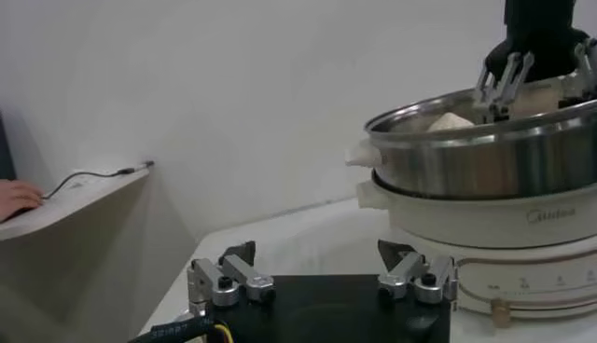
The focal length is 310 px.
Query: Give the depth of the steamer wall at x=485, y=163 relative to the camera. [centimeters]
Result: 27 cm
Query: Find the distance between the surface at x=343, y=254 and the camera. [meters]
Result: 0.55 m
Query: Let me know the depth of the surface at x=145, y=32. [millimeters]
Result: 680 mm
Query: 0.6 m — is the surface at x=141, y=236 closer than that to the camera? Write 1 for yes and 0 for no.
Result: 0
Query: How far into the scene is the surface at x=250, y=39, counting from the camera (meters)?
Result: 0.68 m
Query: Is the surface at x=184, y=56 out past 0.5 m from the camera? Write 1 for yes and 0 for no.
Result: 1
